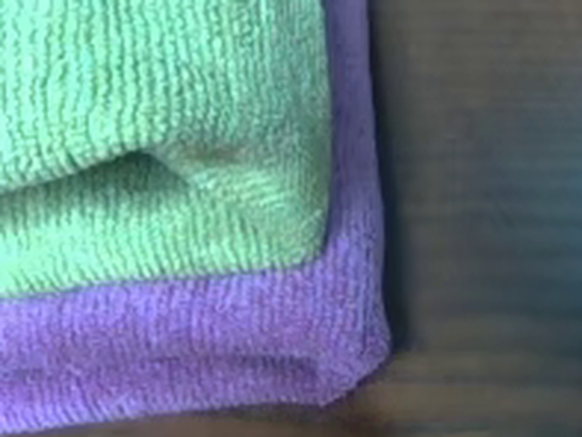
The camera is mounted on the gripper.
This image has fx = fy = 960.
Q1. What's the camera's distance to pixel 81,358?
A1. 18.4 centimeters

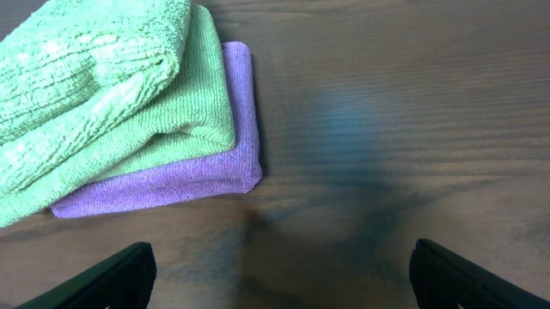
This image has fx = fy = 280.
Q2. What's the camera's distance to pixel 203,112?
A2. 14.4 centimeters

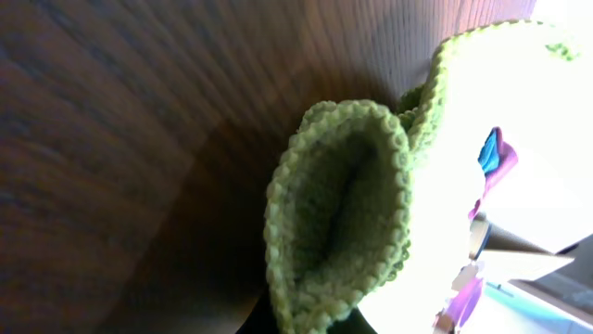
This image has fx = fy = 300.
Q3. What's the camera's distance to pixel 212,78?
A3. 5.0 centimeters

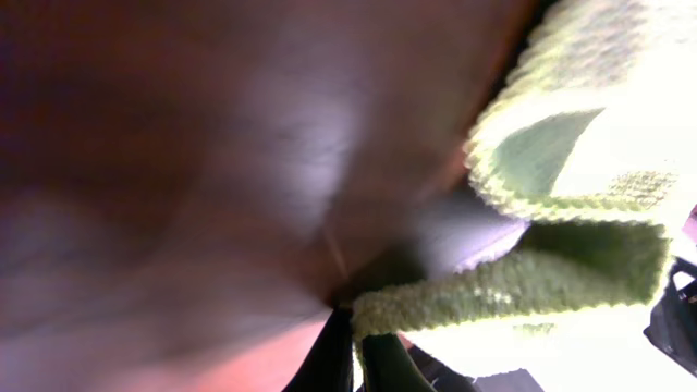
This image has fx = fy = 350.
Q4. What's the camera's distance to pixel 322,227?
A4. 7.0 centimeters

